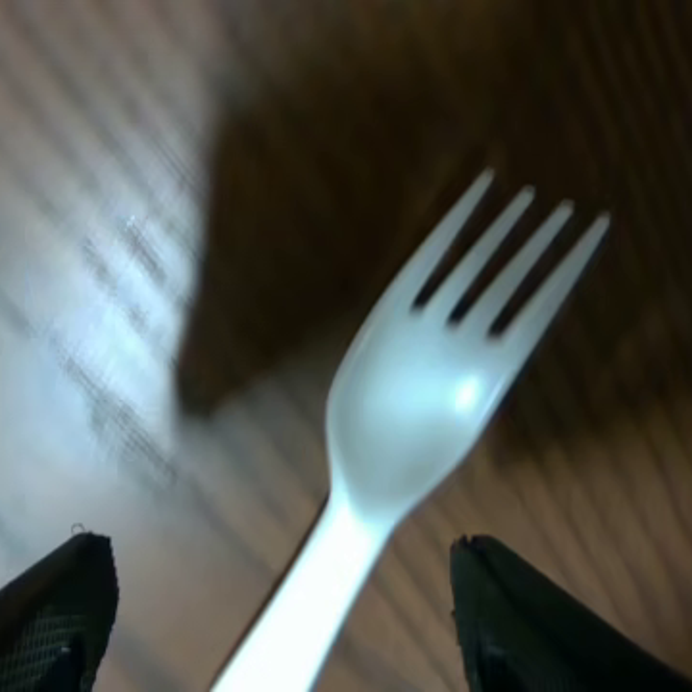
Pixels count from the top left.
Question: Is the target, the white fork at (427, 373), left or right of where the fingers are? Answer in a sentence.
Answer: Relative to the gripper, the white fork is on the right.

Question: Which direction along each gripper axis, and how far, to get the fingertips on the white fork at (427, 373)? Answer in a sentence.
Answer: In the gripper frame, the offset from the fingertips to the white fork at (427, 373) is 2.5 cm right, 2.5 cm up and 1.6 cm forward.

